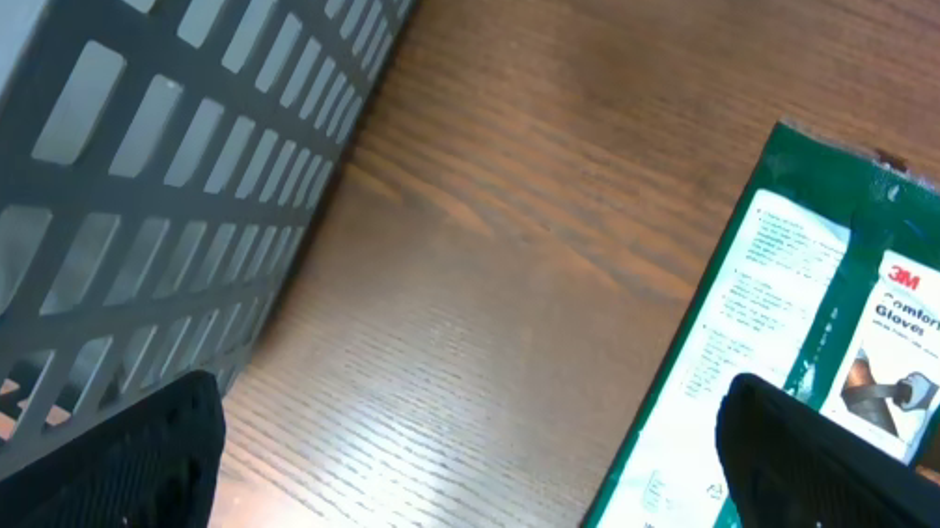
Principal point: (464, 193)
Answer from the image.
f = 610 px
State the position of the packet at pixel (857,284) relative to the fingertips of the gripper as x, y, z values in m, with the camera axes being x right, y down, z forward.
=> (0.203, 0.013, 0.214)
